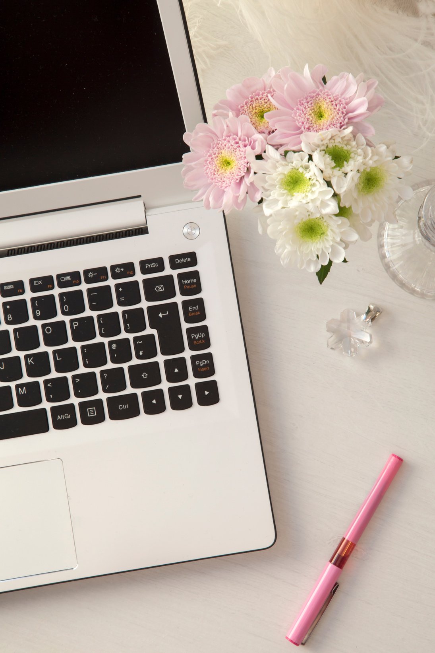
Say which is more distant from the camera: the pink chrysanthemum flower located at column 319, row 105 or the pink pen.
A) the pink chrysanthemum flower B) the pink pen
B) the pink pen

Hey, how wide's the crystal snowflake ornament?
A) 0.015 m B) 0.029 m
B) 0.029 m

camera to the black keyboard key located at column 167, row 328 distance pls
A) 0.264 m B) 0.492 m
B) 0.492 m

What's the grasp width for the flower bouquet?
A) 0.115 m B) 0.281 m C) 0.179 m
A) 0.115 m

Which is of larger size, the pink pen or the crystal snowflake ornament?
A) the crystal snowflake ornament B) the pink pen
B) the pink pen

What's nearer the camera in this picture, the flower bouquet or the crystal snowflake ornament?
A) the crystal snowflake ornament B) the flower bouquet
B) the flower bouquet

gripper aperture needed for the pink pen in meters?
0.011 m

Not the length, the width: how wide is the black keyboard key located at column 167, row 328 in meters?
0.020 m

